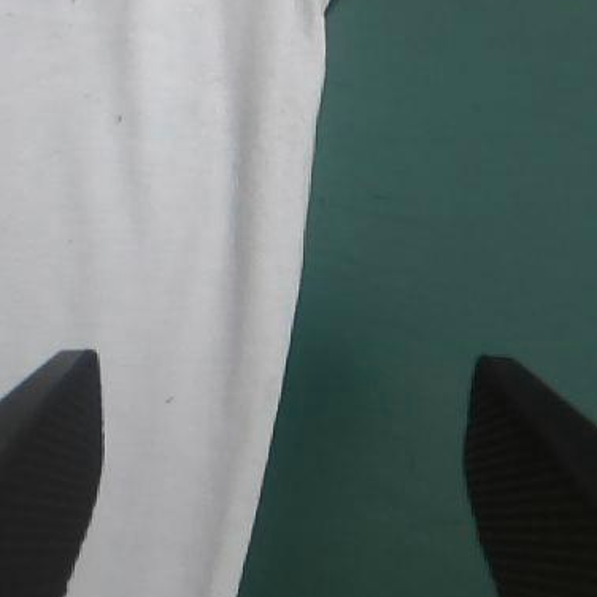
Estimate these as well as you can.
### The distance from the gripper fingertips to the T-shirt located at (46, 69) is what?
223 mm

